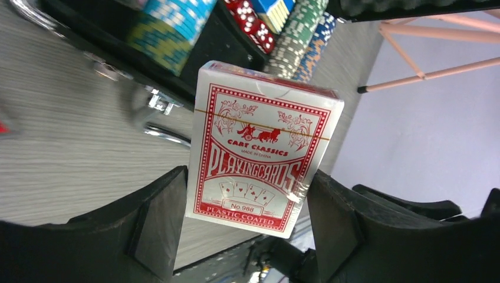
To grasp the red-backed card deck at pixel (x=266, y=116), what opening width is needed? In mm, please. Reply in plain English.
The red-backed card deck at pixel (x=266, y=116): about 62mm.

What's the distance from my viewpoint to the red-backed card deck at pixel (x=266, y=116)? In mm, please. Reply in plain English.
It's about 111mm away.

